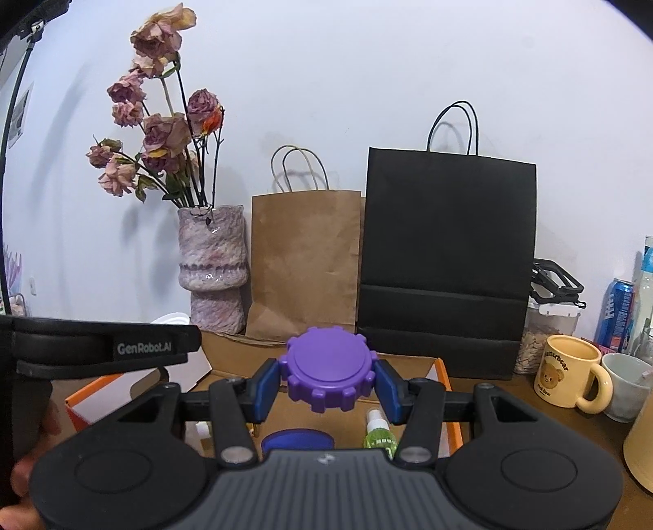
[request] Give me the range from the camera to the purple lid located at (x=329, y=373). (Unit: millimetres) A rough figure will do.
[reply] 141 millimetres.
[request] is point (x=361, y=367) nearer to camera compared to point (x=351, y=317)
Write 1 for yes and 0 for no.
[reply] 1
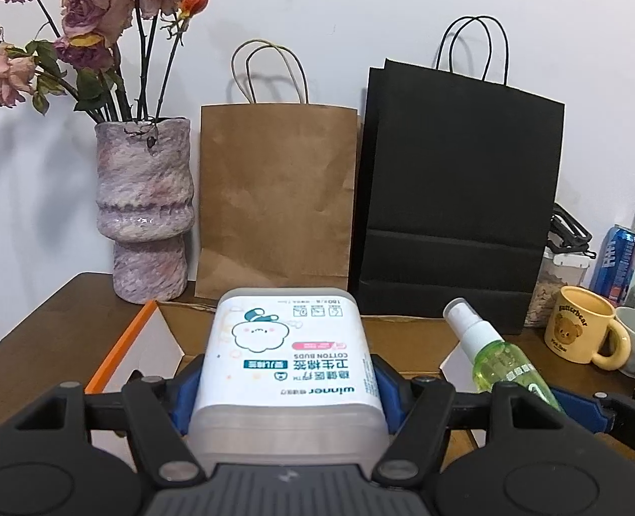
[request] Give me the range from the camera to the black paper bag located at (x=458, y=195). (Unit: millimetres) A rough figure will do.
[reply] 430 millimetres.
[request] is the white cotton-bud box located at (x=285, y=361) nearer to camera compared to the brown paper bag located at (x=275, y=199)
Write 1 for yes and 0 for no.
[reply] 1
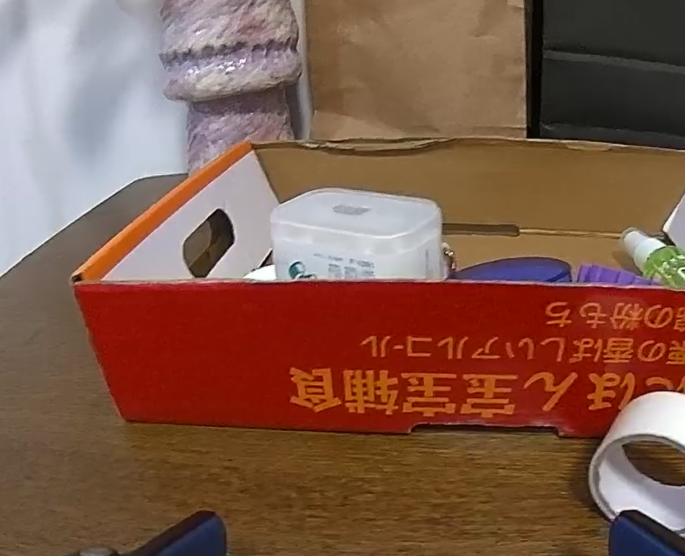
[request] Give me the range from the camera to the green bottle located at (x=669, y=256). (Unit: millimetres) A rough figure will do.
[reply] 302 millimetres.
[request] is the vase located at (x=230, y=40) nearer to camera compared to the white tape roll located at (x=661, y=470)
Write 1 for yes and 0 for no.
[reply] 0
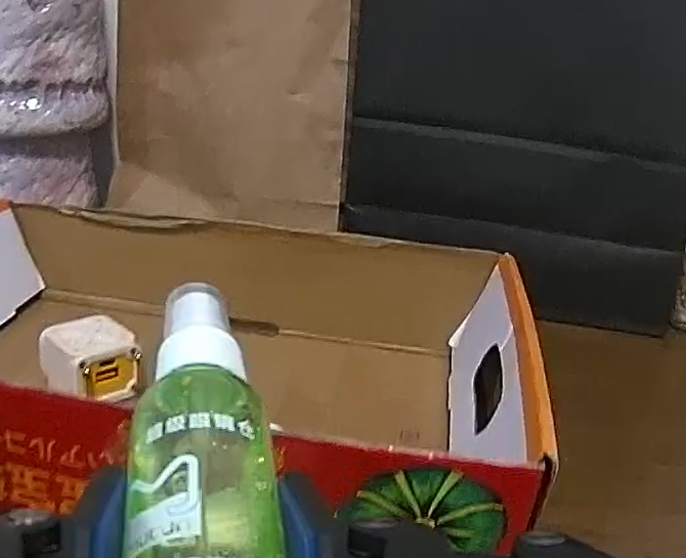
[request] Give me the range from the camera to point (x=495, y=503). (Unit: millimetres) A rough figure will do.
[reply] 246 millimetres.
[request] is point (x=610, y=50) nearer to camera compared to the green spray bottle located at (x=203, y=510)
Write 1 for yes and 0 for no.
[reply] 0
